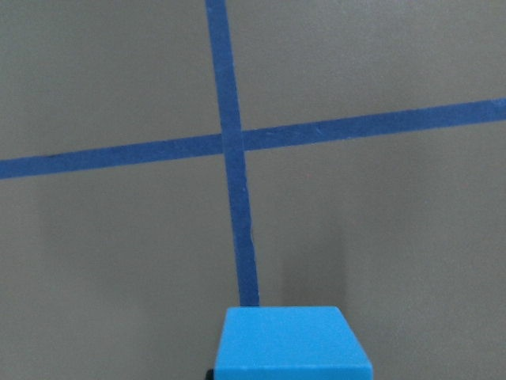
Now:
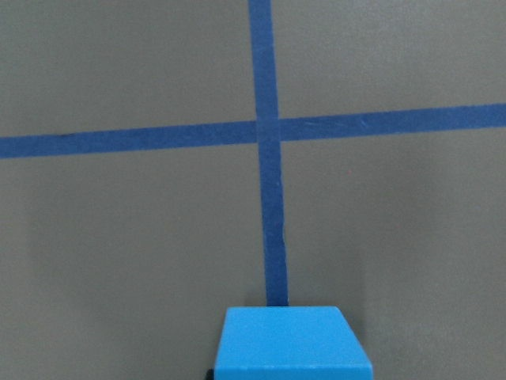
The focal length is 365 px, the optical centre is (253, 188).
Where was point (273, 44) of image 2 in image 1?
[233, 63]
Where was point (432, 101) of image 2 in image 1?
[380, 107]
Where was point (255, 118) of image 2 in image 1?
[220, 131]
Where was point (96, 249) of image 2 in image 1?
[86, 256]
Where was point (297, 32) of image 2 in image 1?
[254, 51]
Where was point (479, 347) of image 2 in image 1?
[436, 331]
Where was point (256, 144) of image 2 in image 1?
[222, 155]
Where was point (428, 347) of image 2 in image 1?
[388, 333]
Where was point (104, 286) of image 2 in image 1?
[95, 289]
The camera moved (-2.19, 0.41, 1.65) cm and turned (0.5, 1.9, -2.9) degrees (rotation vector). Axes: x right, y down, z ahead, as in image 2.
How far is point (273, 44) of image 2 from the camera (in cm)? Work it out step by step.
In image 1: (233, 63)
Lens distortion: small
Without the rotation = (233, 63) rotated by (-0.5, -1.9, 2.9) degrees = (227, 65)
Shift in x = 227 - 273 = -46 px
Pixels from centre = 227 - 253 = -26 px
Depth = (focal length × move right - pixels from centre × move ahead) / shift = (365 × (-2.19) - (-26) × 1.65) / (-46) = (-799.35 - (-42.9)) / (-46) = -756.45 / (-46) = 16.4 cm
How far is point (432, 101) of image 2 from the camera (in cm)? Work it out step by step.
In image 1: (380, 107)
Lens distortion: small
Without the rotation = (380, 107) rotated by (-0.5, -1.9, 2.9) degrees = (370, 117)
Shift in x = 370 - 432 = -62 px
Pixels from centre = 370 - 253 = 117 px
Depth = (focal length × move right - pixels from centre × move ahead) / shift = (365 × (-2.19) - 117 × 1.65) / (-62) = (-799.35 - 193.05) / (-62) = -992.4 / (-62) = 16.0 cm
